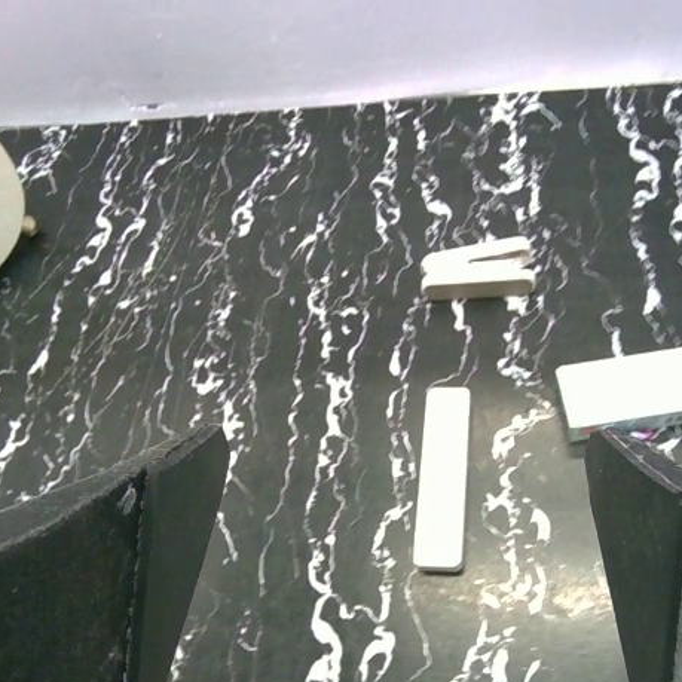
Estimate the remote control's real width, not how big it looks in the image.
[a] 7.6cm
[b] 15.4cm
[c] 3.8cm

[c]

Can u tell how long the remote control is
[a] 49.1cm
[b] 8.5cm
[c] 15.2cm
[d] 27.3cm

[c]

